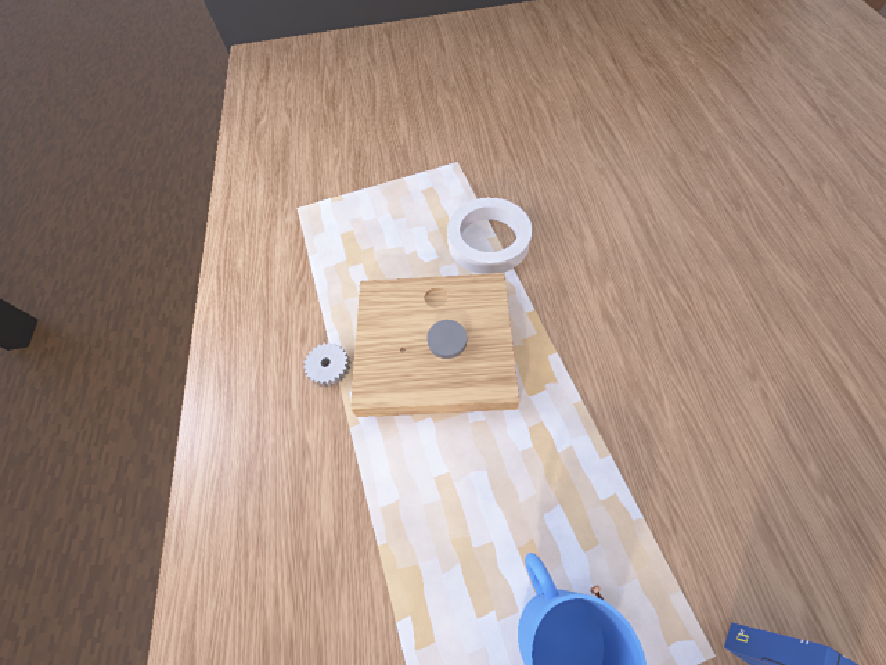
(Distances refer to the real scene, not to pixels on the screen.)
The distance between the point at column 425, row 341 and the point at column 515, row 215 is 21.6 cm.
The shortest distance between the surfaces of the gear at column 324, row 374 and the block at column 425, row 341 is 1.1 cm.
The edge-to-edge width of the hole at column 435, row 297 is 2.7 cm.
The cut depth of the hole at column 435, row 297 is 0.6 cm.
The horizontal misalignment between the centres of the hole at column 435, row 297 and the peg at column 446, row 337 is 5.9 cm.
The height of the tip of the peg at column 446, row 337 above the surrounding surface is 1.0 cm.
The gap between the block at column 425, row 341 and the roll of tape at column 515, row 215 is 1.9 cm.
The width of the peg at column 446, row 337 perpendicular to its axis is 4.3 cm.
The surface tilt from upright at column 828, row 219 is 90°.
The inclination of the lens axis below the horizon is 62°.
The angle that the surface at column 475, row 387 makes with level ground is 0°.
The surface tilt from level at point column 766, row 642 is 90°.
